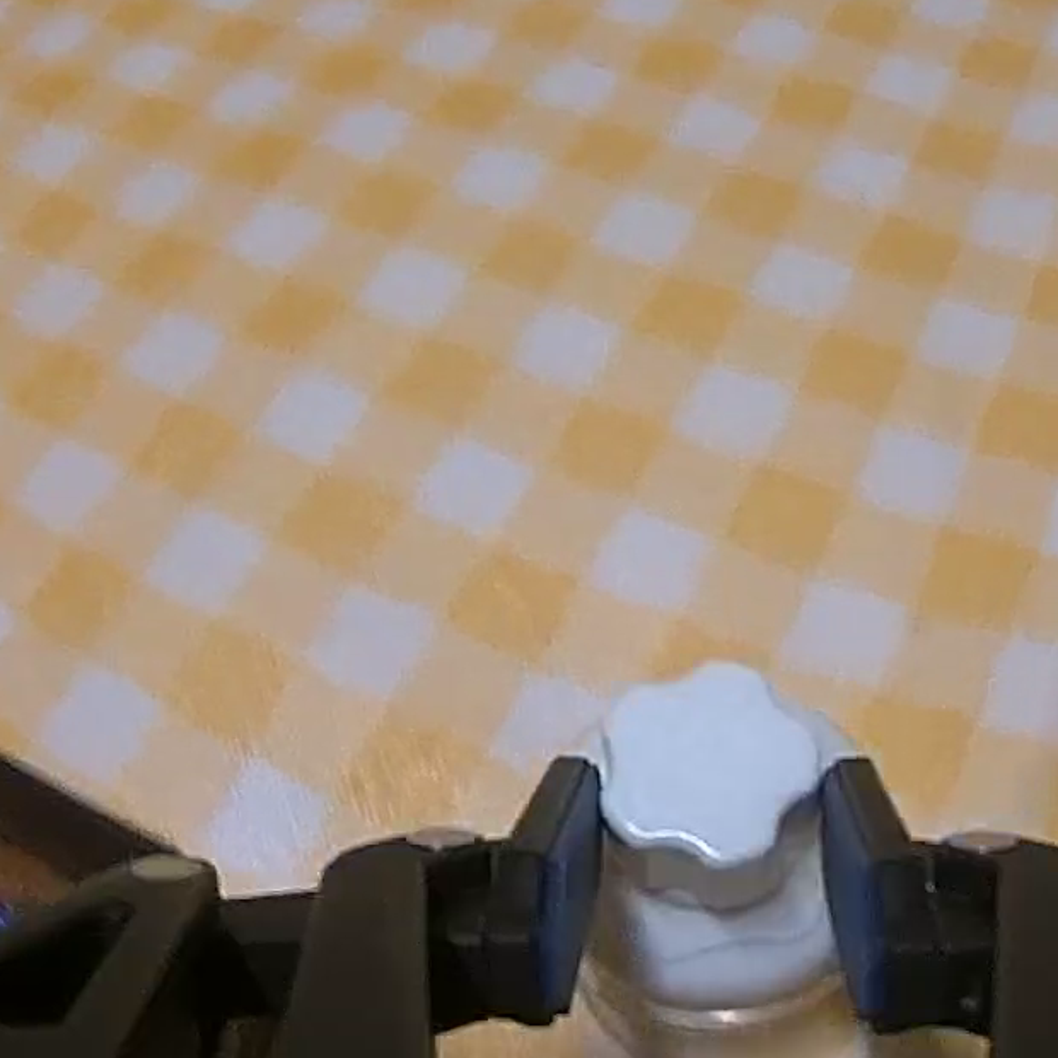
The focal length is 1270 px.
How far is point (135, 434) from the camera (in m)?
0.254
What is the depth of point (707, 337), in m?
0.277
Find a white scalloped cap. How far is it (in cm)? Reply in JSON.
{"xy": [707, 755], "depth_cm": 13.4}
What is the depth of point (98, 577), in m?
0.234
